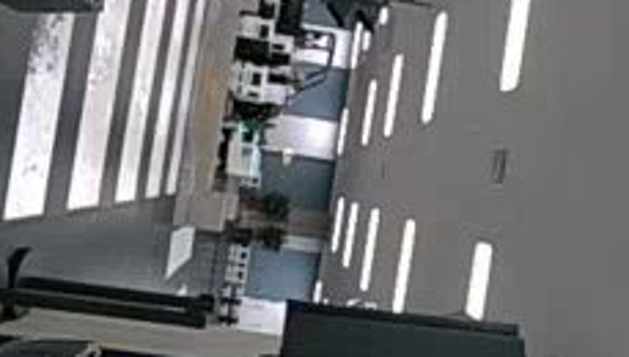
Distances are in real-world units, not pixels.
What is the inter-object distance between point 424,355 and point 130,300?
1609 millimetres

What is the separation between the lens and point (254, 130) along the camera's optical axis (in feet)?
32.744

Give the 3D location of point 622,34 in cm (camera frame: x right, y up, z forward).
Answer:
(156.7, 73.5, 299.9)

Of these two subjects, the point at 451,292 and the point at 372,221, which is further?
the point at 372,221

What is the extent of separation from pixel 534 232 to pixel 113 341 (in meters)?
2.519

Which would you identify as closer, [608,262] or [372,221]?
[608,262]

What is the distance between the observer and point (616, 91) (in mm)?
2979

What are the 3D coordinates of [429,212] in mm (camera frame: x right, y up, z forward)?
(1175, -351, 6056)

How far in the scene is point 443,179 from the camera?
571.0 centimetres

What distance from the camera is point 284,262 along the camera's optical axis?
478.51 inches

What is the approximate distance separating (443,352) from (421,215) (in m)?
4.724

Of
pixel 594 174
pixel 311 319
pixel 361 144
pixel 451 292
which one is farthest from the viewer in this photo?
pixel 361 144

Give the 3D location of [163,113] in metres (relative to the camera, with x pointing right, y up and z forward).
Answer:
(-1.328, 0.569, 5.239)

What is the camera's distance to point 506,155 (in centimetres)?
426.8

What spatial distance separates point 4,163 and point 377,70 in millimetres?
8700

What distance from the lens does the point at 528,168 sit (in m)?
3.857

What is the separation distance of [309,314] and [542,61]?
290.8cm

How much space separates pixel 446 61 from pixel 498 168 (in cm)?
221.3

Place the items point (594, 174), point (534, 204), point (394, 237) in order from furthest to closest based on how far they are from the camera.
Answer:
point (394, 237)
point (534, 204)
point (594, 174)

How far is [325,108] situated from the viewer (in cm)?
1204.4

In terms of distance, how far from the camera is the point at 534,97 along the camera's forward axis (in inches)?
155.79

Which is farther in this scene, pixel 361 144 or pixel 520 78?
pixel 361 144

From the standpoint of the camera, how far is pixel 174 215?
21.535ft
